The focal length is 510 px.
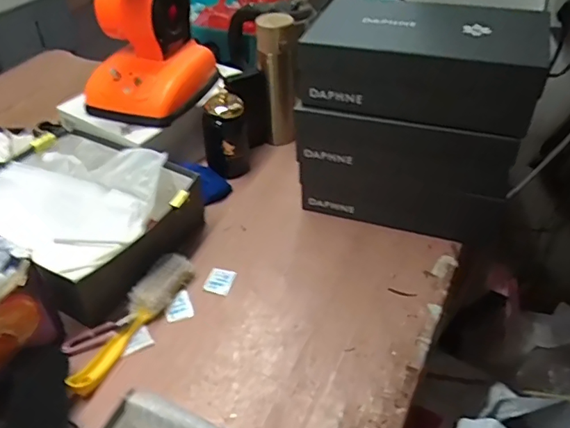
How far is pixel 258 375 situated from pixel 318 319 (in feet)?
0.363

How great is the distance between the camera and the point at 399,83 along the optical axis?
2.335 ft

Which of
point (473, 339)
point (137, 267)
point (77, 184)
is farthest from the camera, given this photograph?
point (473, 339)

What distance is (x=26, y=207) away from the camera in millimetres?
774

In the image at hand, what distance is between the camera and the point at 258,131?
97.8 cm

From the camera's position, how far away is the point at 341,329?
2.203ft

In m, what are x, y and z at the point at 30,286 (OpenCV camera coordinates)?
(-0.302, 0.086, 0.592)

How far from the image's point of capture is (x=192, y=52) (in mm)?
904

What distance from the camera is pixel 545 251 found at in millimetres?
969

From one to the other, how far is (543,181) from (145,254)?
71.8 centimetres

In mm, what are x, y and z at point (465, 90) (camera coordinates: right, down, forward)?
(236, -162, 683)

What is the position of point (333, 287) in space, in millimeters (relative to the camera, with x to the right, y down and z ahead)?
(67, 103, 727)

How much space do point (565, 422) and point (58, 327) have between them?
73.0 centimetres

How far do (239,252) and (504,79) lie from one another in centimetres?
43.6

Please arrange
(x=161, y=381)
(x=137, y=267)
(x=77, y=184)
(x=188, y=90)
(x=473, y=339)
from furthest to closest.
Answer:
(x=473, y=339) → (x=188, y=90) → (x=77, y=184) → (x=137, y=267) → (x=161, y=381)

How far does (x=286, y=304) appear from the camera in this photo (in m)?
0.704

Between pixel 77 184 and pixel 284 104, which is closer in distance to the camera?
pixel 77 184

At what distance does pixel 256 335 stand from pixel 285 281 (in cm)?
9.5

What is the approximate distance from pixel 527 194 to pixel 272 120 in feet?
1.611

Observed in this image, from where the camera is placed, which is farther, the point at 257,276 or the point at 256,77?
the point at 256,77

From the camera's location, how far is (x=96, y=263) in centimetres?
74.9

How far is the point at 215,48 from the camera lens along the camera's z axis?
1.093 metres
